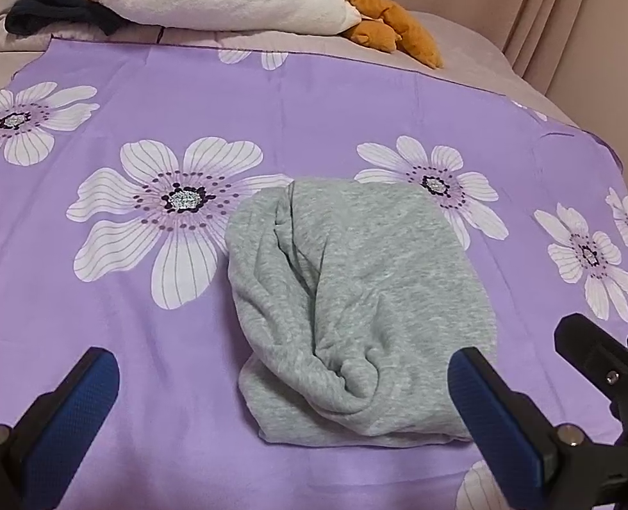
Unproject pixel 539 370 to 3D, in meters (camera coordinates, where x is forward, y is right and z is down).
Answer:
(0.340, 0.229, 0.118)

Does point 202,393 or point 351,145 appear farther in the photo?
point 351,145

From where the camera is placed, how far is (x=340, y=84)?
642 millimetres

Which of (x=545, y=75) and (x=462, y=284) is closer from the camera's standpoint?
(x=462, y=284)

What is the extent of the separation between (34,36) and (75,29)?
95 mm

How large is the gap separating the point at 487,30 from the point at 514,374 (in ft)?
4.913

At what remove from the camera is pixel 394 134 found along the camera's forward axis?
613 millimetres

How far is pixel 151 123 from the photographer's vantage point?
467 mm

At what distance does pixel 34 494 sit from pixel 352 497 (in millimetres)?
214

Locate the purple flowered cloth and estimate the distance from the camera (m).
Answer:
[44,308], 0.252 m

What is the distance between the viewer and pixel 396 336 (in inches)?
10.15

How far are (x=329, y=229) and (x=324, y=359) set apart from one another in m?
0.098

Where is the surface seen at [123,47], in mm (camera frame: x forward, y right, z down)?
(594, -349, -384)

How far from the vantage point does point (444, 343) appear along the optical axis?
0.254 metres

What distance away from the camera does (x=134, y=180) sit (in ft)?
1.256

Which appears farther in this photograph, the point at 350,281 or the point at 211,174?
the point at 211,174

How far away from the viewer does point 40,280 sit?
267 mm

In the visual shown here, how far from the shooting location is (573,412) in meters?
0.310
